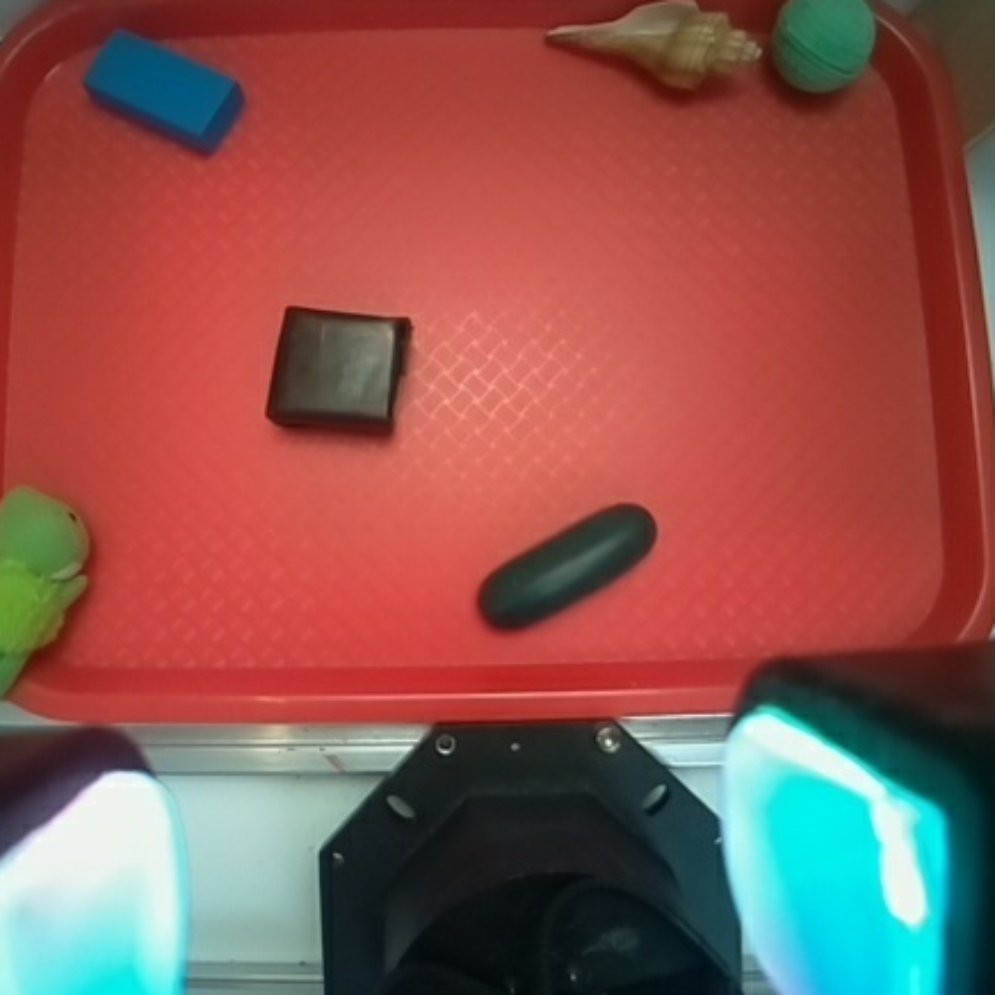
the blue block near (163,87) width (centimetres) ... 3.3
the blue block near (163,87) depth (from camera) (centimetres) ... 29.7
